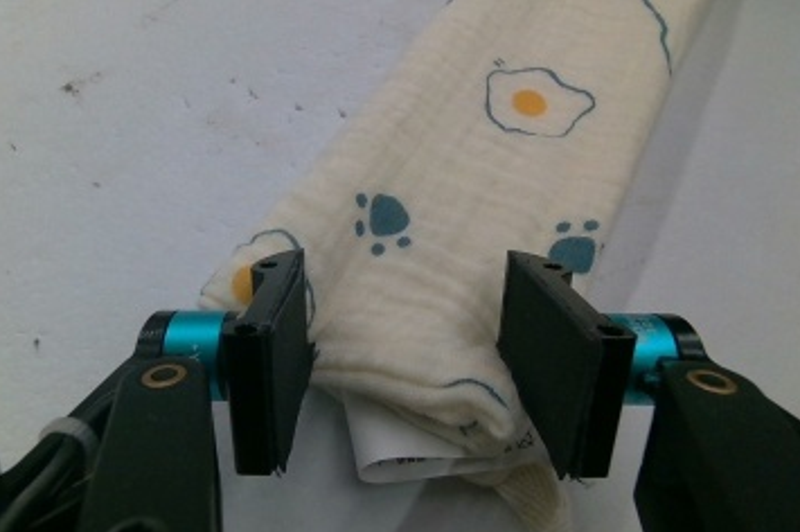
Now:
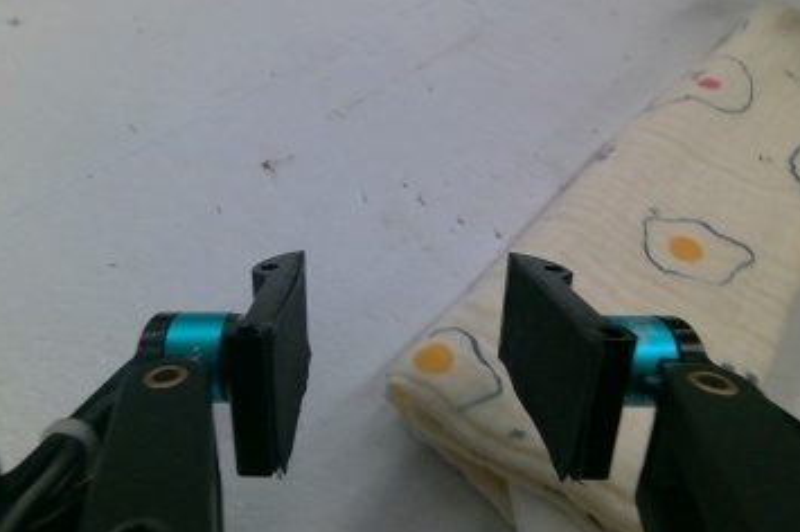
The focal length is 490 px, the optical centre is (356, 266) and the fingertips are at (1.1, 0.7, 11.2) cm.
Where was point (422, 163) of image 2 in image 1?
[252, 54]
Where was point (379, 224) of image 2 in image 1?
[204, 127]
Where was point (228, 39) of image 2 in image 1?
out of view
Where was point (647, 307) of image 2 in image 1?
[491, 172]
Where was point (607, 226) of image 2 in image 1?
[448, 84]
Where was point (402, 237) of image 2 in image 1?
[231, 137]
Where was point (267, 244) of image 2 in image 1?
[74, 174]
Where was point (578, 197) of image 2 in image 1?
[419, 50]
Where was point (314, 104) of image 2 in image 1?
[122, 13]
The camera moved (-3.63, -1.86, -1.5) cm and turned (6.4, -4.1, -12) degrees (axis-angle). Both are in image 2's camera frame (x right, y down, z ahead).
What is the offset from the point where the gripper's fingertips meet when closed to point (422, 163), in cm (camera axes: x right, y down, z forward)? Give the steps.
Match in image 1: (252, 54)
Lens distortion: small
With the camera's turn undone = (252, 54) rotated by (-6.4, 4.1, 12) degrees = (330, 105)
Disparity in x = 330 - 422 = -92 px
Pixels from centre = 330 - 356 = -26 px
Depth = (focal length * move right - pixels from centre * move ahead) / disparity = (490 * (-3.63) - (-26) * (-1.5)) / (-92) = (-1778.7 - 39) / (-92) = -1817.7 / (-92) = 19.8 cm
Right of the camera = (x - centre x) * depth / focal length = (422 - 356) * 19.8 / 490 = 2.7 cm
Down from the camera = (y - centre y) * depth / focal length = (163 - 266) * 19.8 / 490 = -4.2 cm
Offset = (right, down, depth) - fingertips = (2.7, -4.2, 19.8) - (1.1, 0.7, 11.2) = (1.6, -4.9, 8.6) cm
Between the fingers? no
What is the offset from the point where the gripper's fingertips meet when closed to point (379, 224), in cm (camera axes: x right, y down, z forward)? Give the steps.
Match in image 1: (204, 127)
Lens distortion: small
With the camera's turn undone = (204, 127) rotated by (-6.4, 4.1, 12) degrees = (270, 163)
Disparity in x = 270 - 379 = -109 px
Pixels from centre = 270 - 356 = -86 px
Depth = (focal length * move right - pixels from centre * move ahead) / disparity = (490 * (-3.63) - (-86) * (-1.5)) / (-109) = (-1778.7 - 129) / (-109) = -1907.7 / (-109) = 17.5 cm
Right of the camera = (x - centre x) * depth / focal length = (379 - 356) * 17.5 / 490 = 0.8 cm
Down from the camera = (y - centre y) * depth / focal length = (224 - 266) * 17.5 / 490 = -1.5 cm
Offset = (right, down, depth) - fingertips = (0.8, -1.5, 17.5) - (1.1, 0.7, 11.2) = (-0.3, -2.2, 6.3) cm
Between the fingers? no
